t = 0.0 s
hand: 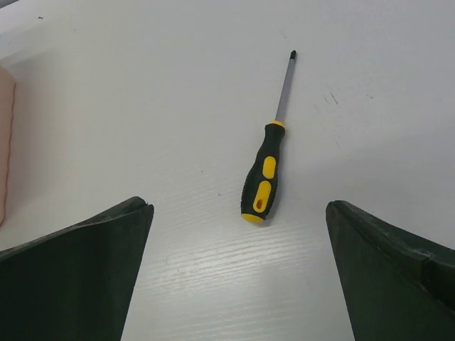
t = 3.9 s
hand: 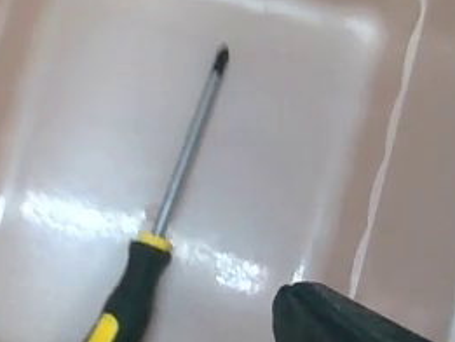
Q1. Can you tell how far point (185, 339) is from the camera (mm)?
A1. 352

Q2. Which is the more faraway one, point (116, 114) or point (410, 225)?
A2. point (116, 114)

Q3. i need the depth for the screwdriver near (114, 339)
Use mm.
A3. 331

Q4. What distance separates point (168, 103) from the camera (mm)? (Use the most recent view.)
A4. 369

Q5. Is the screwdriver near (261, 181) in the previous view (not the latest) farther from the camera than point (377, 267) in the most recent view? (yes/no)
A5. no

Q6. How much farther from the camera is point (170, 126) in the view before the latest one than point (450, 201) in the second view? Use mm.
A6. 89

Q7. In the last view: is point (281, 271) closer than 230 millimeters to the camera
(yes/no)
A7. no

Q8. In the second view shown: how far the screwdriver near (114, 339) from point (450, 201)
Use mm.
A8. 152

